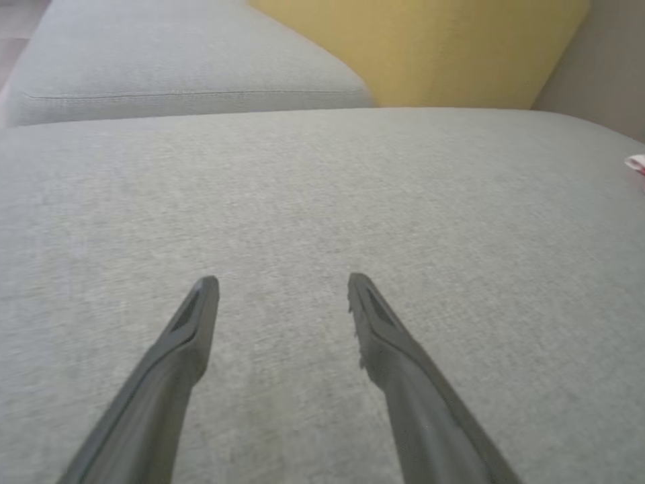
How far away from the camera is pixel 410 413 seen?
0.221 feet

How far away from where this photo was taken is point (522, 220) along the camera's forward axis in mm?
227

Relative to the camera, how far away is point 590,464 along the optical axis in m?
0.12

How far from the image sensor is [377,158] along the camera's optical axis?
10.03 inches

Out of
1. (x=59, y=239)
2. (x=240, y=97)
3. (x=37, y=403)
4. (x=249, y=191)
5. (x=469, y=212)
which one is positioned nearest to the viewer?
(x=37, y=403)

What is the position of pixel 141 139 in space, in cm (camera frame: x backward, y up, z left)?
(-22.8, 7.5, 13.2)

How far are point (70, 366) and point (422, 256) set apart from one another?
163 millimetres

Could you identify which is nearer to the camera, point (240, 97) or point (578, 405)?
point (578, 405)

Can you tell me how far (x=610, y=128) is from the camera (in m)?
0.62

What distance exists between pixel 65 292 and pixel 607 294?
0.883 ft

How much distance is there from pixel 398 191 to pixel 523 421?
0.14m

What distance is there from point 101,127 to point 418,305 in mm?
260

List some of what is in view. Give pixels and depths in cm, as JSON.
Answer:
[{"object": "mustard-yellow upholstered backrest", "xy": [423, 47], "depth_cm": 54.4}]

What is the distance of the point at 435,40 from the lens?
1.741ft

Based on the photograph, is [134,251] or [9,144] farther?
[9,144]

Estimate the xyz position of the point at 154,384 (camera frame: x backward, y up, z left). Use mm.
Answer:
(-63, -29, 35)

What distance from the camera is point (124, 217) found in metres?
0.16

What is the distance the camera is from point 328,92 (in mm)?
537
